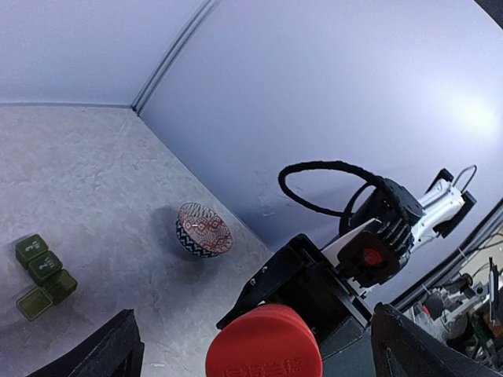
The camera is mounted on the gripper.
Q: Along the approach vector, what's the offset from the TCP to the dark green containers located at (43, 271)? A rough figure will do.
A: 120 mm
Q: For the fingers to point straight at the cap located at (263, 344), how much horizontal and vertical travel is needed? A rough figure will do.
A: 3 mm to the right; 17 mm down
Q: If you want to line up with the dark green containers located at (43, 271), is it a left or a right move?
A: left
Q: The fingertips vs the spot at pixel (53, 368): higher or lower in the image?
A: higher
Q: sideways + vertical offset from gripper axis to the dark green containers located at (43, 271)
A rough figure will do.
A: 243 mm to the left; 108 mm down
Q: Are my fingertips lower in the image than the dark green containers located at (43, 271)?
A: yes
